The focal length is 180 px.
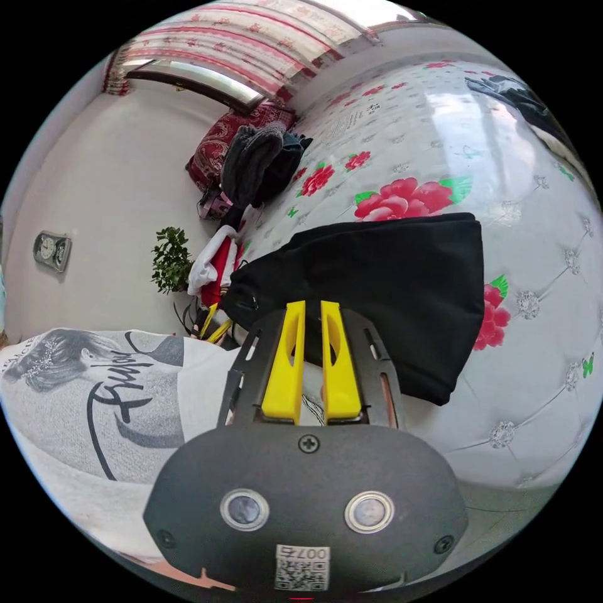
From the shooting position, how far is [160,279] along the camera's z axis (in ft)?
3.173

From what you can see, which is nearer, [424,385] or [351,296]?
[424,385]

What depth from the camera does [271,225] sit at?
64.6cm

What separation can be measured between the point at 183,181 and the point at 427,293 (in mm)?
2084

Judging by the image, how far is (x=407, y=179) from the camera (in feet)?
0.870

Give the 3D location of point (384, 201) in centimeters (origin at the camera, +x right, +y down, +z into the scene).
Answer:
(16.4, -21.8, 29.9)

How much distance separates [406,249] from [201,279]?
0.801m

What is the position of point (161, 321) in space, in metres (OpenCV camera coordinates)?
(-1.174, 0.108, 1.174)

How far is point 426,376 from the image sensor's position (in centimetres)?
16.0

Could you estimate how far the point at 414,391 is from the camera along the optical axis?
169mm

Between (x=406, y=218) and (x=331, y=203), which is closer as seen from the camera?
(x=406, y=218)

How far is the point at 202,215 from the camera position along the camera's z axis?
1.363 m

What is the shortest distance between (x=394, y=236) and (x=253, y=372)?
26.7cm

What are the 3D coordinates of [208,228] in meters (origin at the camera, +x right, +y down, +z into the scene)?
(-0.941, -0.793, 1.498)

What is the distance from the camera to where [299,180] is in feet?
1.997

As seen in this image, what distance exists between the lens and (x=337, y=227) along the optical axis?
0.322 m

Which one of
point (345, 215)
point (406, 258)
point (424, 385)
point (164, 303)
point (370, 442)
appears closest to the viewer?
point (370, 442)

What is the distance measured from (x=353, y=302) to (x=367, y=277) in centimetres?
4.6

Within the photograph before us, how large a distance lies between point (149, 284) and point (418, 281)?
1.658 m

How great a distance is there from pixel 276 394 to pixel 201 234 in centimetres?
185.1

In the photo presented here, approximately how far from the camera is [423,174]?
0.786 ft

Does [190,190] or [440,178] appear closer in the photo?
[440,178]

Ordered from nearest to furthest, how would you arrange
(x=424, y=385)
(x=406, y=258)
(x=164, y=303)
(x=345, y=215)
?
(x=424, y=385)
(x=406, y=258)
(x=345, y=215)
(x=164, y=303)
